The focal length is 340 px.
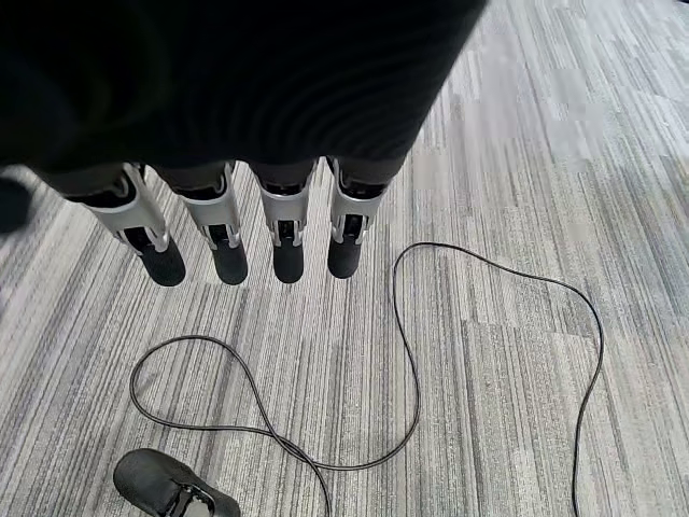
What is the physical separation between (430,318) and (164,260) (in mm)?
567

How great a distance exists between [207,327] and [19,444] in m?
0.300

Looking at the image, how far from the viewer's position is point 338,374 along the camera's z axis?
57.6cm

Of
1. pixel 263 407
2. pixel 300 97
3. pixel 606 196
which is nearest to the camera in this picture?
pixel 300 97

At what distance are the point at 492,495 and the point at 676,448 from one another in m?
0.351

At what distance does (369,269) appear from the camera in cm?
66.4

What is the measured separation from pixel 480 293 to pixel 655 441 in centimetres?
37.2

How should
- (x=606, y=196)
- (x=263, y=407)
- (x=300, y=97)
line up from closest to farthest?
(x=300, y=97)
(x=263, y=407)
(x=606, y=196)

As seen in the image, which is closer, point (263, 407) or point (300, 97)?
point (300, 97)

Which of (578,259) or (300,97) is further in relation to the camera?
(578,259)

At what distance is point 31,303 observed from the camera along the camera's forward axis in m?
0.565

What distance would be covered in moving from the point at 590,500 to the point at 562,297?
34.7 centimetres

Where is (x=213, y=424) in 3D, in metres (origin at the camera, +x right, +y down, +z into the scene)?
(-0.174, 0.230, 0.529)

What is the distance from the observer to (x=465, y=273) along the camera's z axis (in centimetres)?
68.7

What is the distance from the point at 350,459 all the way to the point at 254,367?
0.207 meters

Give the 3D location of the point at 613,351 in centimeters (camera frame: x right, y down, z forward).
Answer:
(53.4, 14.0, 63.1)

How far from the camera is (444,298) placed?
65.5 cm

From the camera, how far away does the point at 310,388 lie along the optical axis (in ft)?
1.848

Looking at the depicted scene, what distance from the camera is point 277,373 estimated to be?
568 mm

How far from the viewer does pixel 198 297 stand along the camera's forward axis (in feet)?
1.960

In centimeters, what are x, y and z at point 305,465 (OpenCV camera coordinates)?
(-3.1, 28.6, 51.6)

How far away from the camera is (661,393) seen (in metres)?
0.607

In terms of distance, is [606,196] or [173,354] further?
[606,196]
